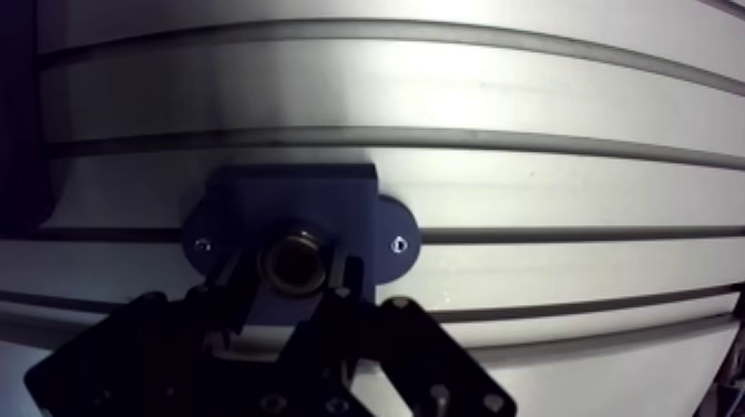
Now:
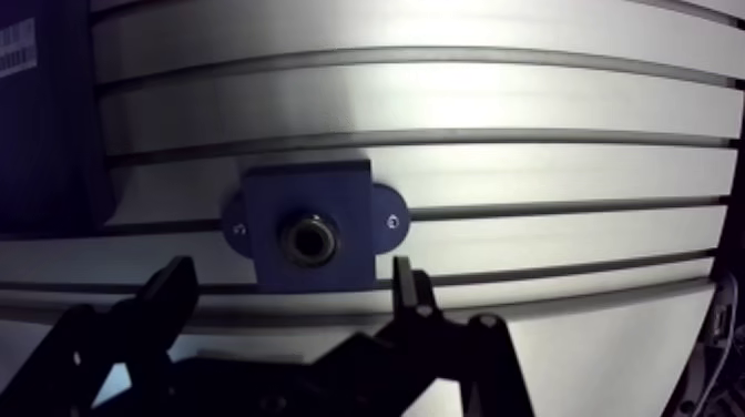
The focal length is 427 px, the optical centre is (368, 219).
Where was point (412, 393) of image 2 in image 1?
moved
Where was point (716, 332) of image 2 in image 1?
[734, 372]
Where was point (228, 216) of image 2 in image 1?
[191, 227]
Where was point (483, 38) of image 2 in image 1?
[519, 20]
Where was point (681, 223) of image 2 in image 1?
[713, 254]
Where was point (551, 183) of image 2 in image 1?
[584, 204]
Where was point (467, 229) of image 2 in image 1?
[482, 255]
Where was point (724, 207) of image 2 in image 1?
out of view
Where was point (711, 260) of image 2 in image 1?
[736, 295]
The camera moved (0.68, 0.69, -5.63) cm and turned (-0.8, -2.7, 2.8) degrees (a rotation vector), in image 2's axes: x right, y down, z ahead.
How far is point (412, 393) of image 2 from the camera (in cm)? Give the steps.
Match in image 1: it moved, so can't triangulate
Depth ≈ 11.7 cm
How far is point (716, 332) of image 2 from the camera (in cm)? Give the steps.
Match in image 1: (734, 372)
Lens distortion: too large to triangulate
Depth ≈ 29.9 cm
